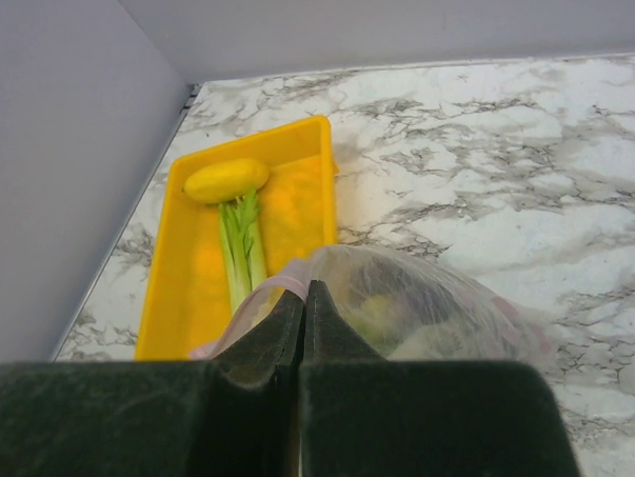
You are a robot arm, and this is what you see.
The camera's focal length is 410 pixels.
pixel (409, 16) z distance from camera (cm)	55.6
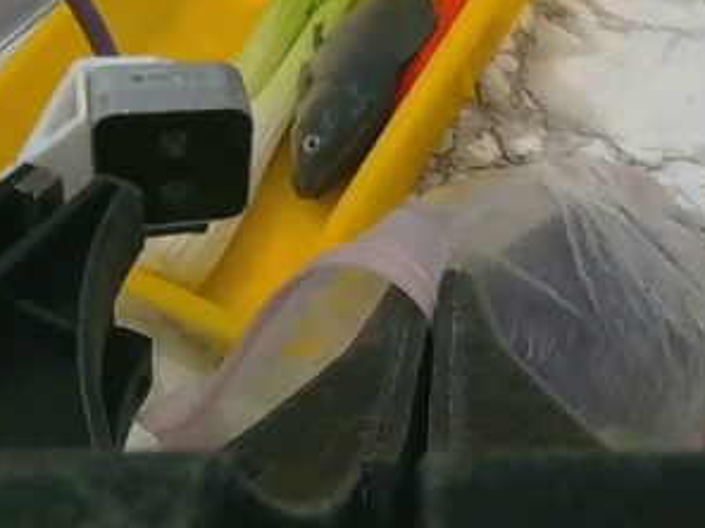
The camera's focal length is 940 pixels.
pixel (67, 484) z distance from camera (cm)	3.6
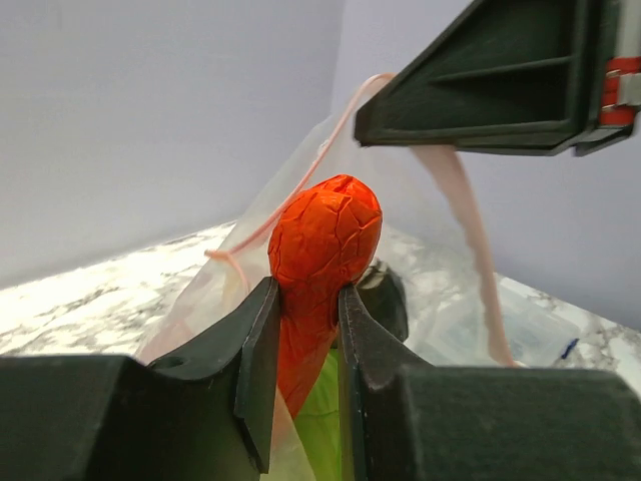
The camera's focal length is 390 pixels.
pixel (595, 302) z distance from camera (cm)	67.2
